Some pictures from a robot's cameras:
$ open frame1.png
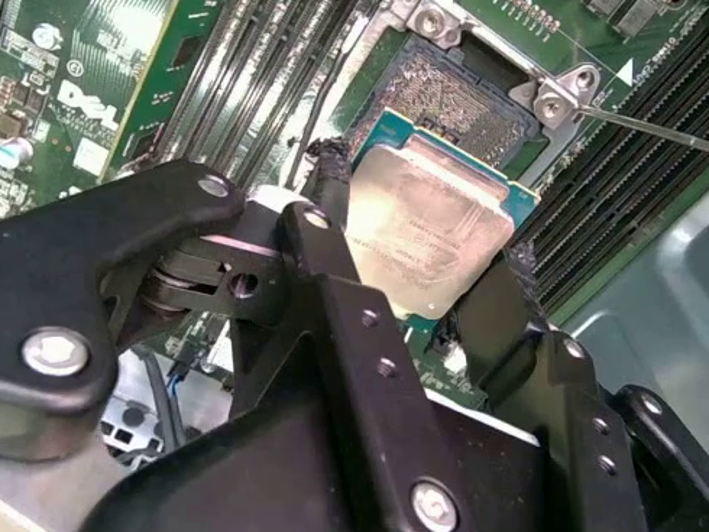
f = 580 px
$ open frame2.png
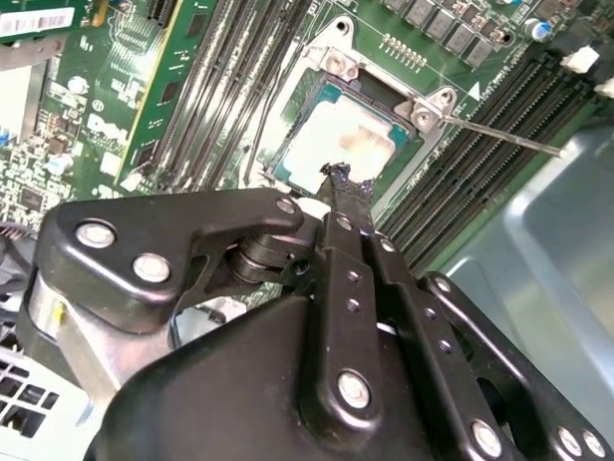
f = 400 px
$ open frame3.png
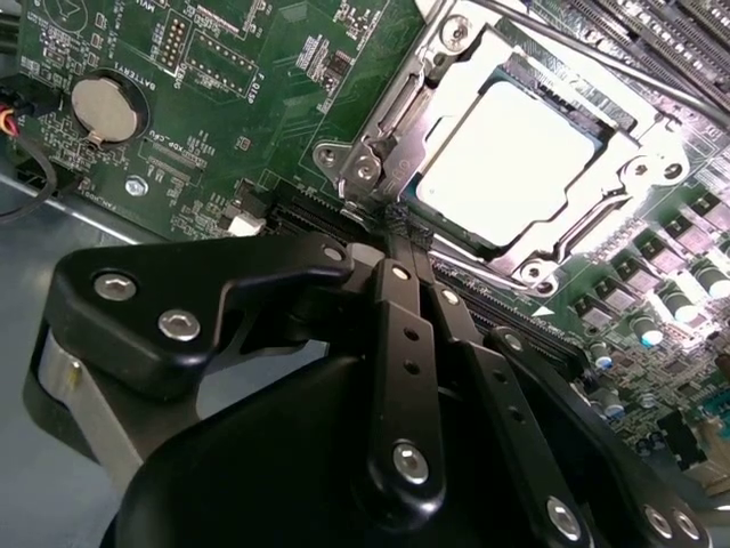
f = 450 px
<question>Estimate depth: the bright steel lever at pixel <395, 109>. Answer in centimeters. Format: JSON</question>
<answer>{"answer_cm": 13.2}</answer>
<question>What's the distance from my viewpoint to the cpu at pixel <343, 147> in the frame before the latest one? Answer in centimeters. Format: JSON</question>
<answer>{"answer_cm": 18.5}</answer>
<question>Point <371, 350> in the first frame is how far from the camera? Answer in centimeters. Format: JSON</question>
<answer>{"answer_cm": 7.9}</answer>
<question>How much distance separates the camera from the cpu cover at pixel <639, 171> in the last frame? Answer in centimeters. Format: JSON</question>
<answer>{"answer_cm": 13.7}</answer>
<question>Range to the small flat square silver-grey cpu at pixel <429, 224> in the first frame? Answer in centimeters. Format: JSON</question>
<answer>{"answer_cm": 14.3}</answer>
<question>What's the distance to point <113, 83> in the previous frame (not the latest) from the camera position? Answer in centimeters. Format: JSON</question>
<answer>{"answer_cm": 18.1}</answer>
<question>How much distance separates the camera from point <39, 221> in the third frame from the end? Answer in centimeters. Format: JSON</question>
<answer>{"answer_cm": 7.7}</answer>
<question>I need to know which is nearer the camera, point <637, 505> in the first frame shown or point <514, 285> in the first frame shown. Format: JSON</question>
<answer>{"answer": "point <637, 505> in the first frame shown"}</answer>
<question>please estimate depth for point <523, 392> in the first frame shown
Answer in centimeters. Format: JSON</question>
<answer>{"answer_cm": 11.5}</answer>
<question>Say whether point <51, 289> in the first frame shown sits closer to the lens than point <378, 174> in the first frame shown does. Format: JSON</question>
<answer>{"answer": true}</answer>
